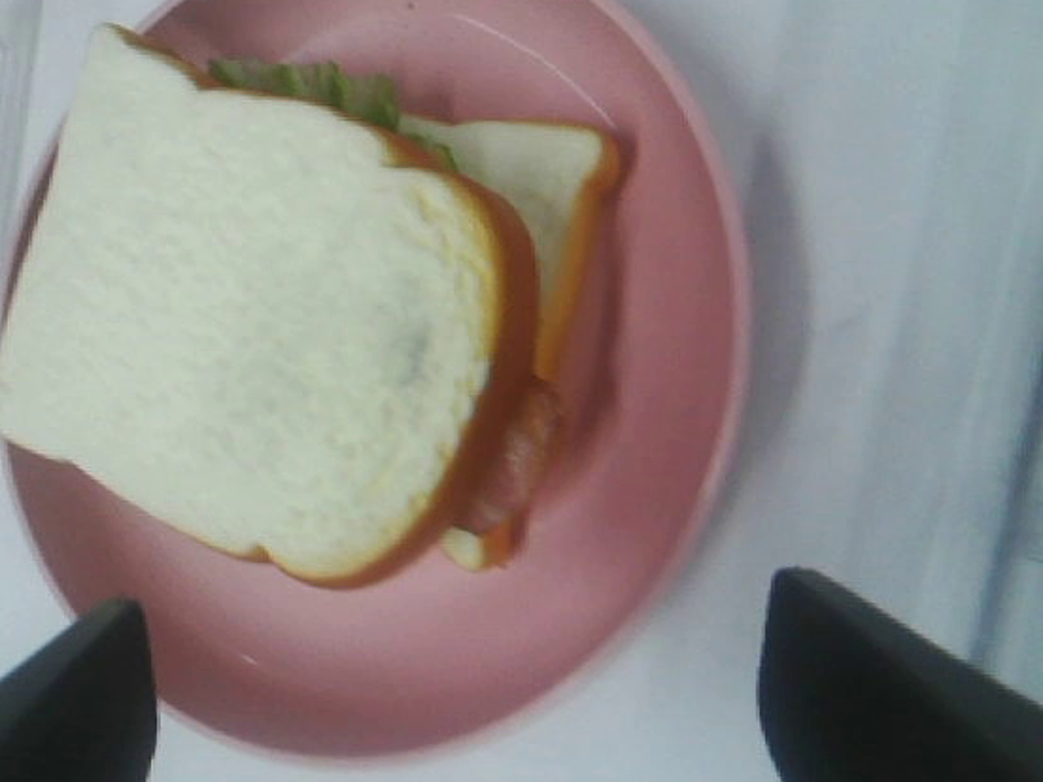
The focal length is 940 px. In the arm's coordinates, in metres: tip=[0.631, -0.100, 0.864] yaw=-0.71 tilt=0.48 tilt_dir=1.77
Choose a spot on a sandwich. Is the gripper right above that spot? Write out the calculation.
Sandwich: pixel (293, 299)
Spot straight below the gripper: (612, 506)
Error right in the picture ≈ -0.064 m
Error up in the picture ≈ 0.049 m
Picture right, in the arm's axes = (cos(yaw), sin(yaw)) = (cos(-0.71), sin(-0.71)) = (0.758, -0.652)
Picture up, in the arm's axes = (-sin(yaw), cos(yaw)) = (0.652, 0.758)
Move = error right × picture right + error up × picture up = -0.064 × (0.758, -0.652) + 0.049 × (0.652, 0.758) = (-0.017, 0.079) m
Target = tip + move = (0.631, -0.100) + (-0.017, 0.079) = (0.614, -0.021) m
Length of the move = √((-0.017)² + 0.079²) = 0.081 m
Lined up (within 0.02 m)? 0.081 ≥ 0.02, so no
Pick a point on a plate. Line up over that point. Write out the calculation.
Plate: pixel (414, 660)
Spot straight below the gripper: (612, 506)
Error right in the picture ≈ -0.052 m
Error up in the picture ≈ -0.046 m
Picture right, in the arm's axes = (cos(yaw), sin(yaw)) = (cos(-0.71), sin(-0.71)) = (0.758, -0.652)
Picture up, in the arm's axes = (-sin(yaw), cos(yaw)) = (0.652, 0.758)
Move = error right × picture right + error up × picture up = -0.052 × (0.758, -0.652) + (-0.046) × (0.652, 0.758) = (-0.069, -0.001) m
Target = tip + move = (0.631, -0.100) + (-0.069, -0.001) = (0.562, -0.101) m
Length of the move = √((-0.069)² + (-0.001)²) = 0.069 m
Lined up to begin with (within 0.02 m)? 0.069 ≥ 0.02, so no
